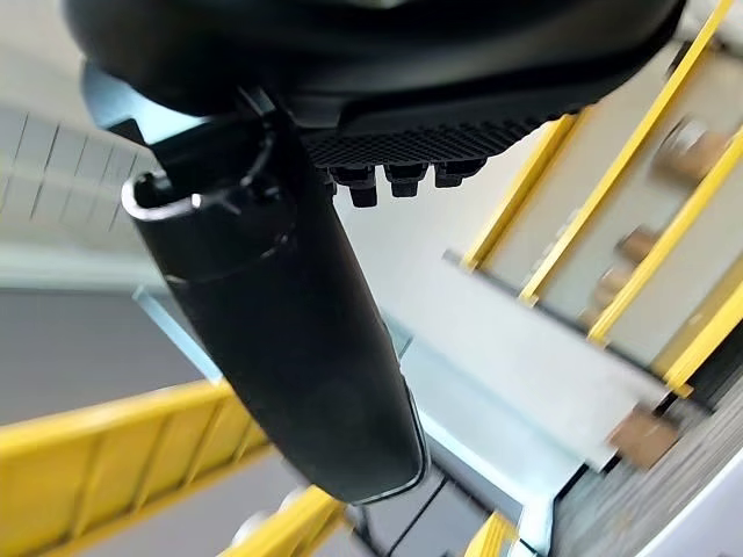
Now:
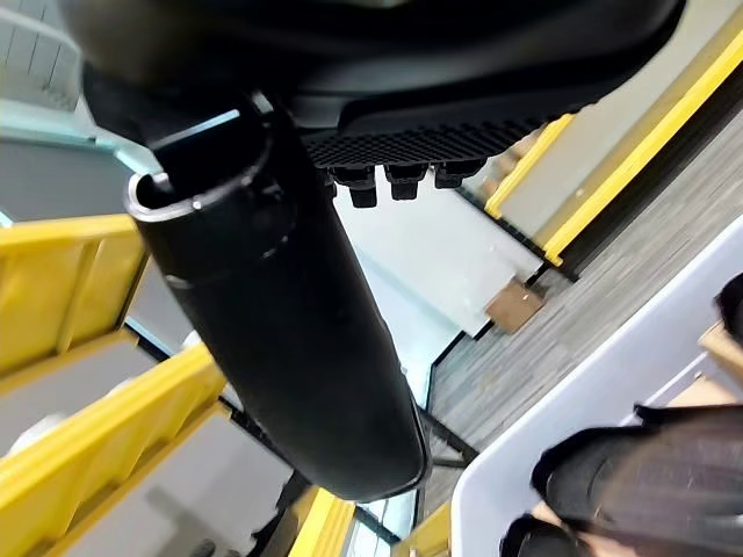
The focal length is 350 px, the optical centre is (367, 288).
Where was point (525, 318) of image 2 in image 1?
[659, 453]
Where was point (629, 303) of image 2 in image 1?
out of view
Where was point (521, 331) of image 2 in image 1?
[656, 468]
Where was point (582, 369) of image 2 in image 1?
[675, 527]
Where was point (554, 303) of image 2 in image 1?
[690, 438]
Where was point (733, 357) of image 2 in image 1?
out of view
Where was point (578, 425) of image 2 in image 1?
out of view
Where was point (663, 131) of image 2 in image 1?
out of view
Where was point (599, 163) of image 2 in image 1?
[716, 283]
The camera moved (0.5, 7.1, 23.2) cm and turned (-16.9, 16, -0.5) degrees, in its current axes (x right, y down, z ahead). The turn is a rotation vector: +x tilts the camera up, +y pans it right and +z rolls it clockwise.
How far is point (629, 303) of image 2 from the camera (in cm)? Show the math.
In image 1: out of view, so can't triangulate
Depth ≈ 116.6 cm
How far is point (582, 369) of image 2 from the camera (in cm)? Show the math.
In image 1: (675, 527)
Lens distortion: too large to triangulate
Depth ≈ 45.0 cm
